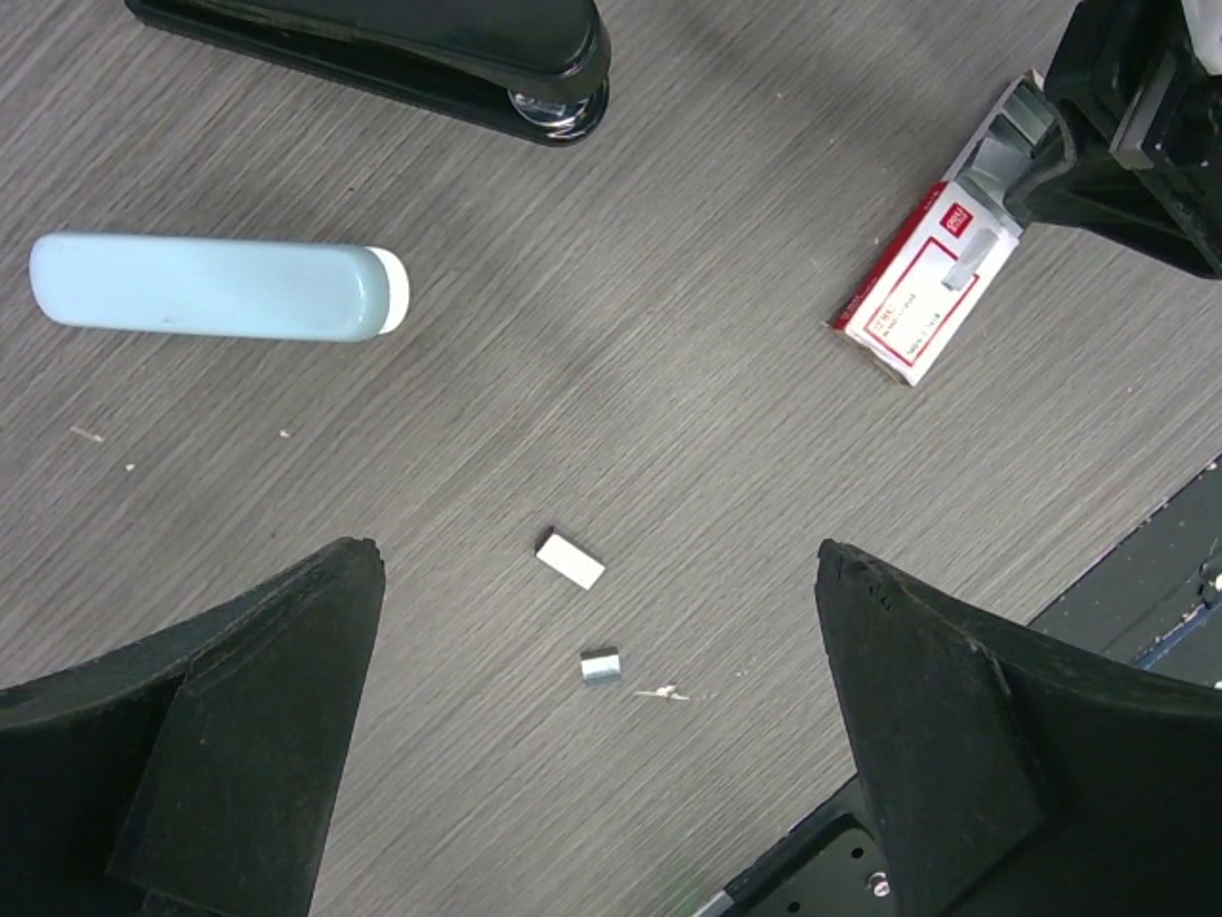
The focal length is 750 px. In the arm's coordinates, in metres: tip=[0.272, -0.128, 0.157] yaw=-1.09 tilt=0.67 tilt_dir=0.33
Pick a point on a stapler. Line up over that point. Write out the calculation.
Stapler: pixel (520, 67)
Where the gripper would land: (553, 431)
Gap right in the picture ≈ -0.012 m
Gap up in the picture ≈ 0.110 m
Picture right, in the arm's axes = (cos(yaw), sin(yaw)) = (cos(-1.09), sin(-1.09)) = (0.462, -0.887)
Picture up, in the arm's axes = (-sin(yaw), cos(yaw)) = (0.887, 0.462)
Move = gap right * picture right + gap up * picture up = -0.012 * (0.462, -0.887) + 0.110 * (0.887, 0.462) = (0.092, 0.061) m
Target = tip + move = (0.272, -0.128) + (0.092, 0.061) = (0.364, -0.067) m
Length of the move = sqrt(0.092^2 + 0.061^2) = 0.110 m
Lined up before the move (within 0.02 m)? 0.110 >= 0.02, so no
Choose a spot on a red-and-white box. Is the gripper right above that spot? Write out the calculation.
Red-and-white box: pixel (927, 281)
Where the gripper would land: (553, 431)
Gap right in the picture ≈ 0.141 m
Gap up in the picture ≈ 0.057 m
Picture right, in the arm's axes = (cos(yaw), sin(yaw)) = (cos(-1.09), sin(-1.09)) = (0.462, -0.887)
Picture up, in the arm's axes = (-sin(yaw), cos(yaw)) = (0.887, 0.462)
Move = gap right * picture right + gap up * picture up = 0.141 * (0.462, -0.887) + 0.057 * (0.887, 0.462) = (0.116, -0.099) m
Target = tip + move = (0.272, -0.128) + (0.116, -0.099) = (0.388, -0.227) m
Length of the move = sqrt(0.116^2 + (-0.099)^2) = 0.153 m
Lined up (within 0.02 m)? 0.153 >= 0.02, so no
